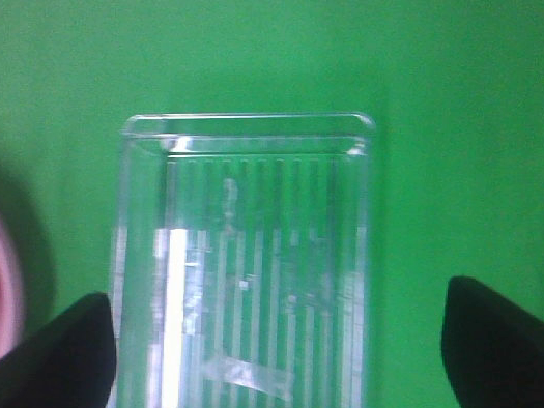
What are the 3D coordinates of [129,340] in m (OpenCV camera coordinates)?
(-0.084, 0.080, 0.309)

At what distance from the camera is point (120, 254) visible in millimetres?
311

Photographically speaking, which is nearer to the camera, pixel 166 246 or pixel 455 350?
pixel 455 350

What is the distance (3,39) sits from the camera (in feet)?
1.027

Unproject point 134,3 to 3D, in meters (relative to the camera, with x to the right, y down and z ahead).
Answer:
(-0.083, -0.121, 0.310)

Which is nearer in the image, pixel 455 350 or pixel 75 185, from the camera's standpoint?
pixel 455 350

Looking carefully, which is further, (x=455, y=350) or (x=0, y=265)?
(x=0, y=265)

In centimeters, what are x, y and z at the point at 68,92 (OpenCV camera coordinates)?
(-12.2, -6.7, 31.1)

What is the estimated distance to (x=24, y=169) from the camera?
1.023ft

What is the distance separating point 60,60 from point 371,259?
0.725 feet

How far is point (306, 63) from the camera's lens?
0.308m

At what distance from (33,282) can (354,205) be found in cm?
19.6

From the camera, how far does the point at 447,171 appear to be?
30.5 cm

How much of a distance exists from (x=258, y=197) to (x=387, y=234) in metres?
0.079

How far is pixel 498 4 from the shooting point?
0.303 m

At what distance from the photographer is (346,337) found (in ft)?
1.009

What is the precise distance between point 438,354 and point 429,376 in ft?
0.677

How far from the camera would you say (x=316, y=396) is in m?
0.308

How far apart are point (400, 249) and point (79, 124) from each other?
0.673 ft

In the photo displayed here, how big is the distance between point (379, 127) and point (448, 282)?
3.86 inches

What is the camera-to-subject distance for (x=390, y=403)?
0.307 meters
